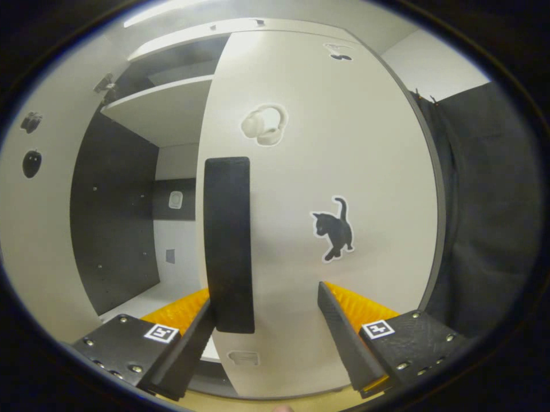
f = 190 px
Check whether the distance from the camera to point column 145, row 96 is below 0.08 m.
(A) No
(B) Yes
(A)
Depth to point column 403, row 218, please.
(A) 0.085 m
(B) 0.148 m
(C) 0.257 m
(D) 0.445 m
(B)
